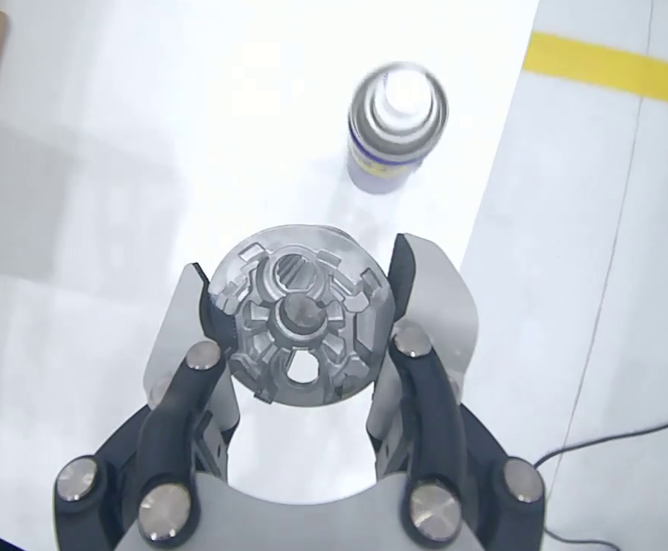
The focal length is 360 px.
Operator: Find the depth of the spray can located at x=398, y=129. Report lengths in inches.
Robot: I'd estimate 6 in.
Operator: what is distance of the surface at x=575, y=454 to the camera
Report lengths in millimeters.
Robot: Roughly 791 mm.
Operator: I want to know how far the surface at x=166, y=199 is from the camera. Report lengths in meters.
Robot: Close to 0.26 m.
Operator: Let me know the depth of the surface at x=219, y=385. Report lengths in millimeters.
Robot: 85 mm.
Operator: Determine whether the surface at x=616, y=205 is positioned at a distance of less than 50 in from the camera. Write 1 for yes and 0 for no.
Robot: 1
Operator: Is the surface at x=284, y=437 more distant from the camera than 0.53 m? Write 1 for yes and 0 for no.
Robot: 0
